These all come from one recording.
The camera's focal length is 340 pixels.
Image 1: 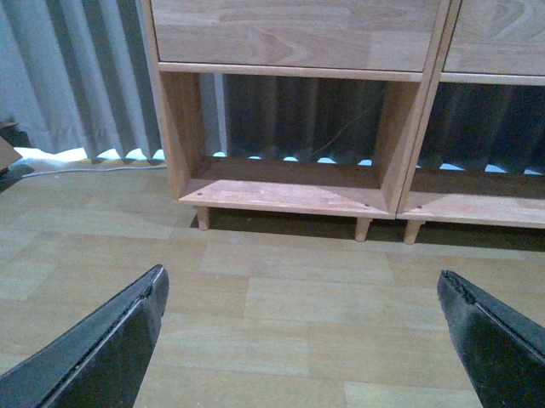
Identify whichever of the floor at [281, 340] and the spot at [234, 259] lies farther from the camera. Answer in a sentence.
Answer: Out of the floor at [281, 340] and the spot at [234, 259], the one further from the camera is the spot at [234, 259].
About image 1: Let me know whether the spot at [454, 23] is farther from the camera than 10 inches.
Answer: yes
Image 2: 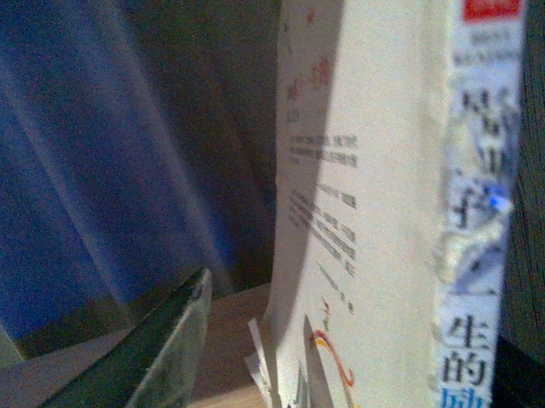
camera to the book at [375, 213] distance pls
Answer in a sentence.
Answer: Seen from the camera, the book at [375, 213] lies at a depth of 2.7 inches.
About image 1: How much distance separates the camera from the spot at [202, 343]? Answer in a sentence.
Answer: Looking through the camera, the spot at [202, 343] is about 27.1 inches away.
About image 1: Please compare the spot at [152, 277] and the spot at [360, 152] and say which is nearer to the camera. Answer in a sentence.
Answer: Between the spot at [152, 277] and the spot at [360, 152], the one closer to the camera is the spot at [152, 277].
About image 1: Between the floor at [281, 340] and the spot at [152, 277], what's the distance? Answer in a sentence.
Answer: A straight line from the floor at [281, 340] to the spot at [152, 277] would be 26.0 inches long.
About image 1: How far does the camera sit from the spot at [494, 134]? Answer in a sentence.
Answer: The spot at [494, 134] appears at a camera distance of 41.4 inches.
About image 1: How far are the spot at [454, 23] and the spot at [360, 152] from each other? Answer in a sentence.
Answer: The Euclidean distance from the spot at [454, 23] to the spot at [360, 152] measures 20.8 inches.
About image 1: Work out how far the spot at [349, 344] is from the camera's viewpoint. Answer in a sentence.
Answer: The distance from the camera to the spot at [349, 344] is 27.4 inches.
